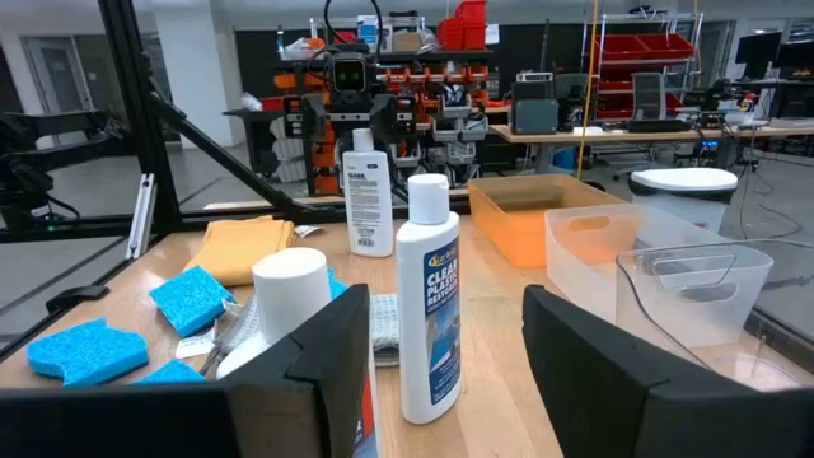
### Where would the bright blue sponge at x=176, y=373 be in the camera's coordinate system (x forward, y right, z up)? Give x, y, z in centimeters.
(33.6, -19.3, -11.6)

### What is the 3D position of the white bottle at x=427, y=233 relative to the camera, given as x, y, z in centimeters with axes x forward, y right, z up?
(25.7, 1.1, 0.0)

